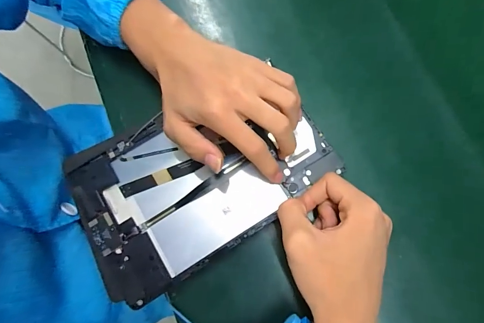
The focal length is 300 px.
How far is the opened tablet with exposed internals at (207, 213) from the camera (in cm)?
30.7
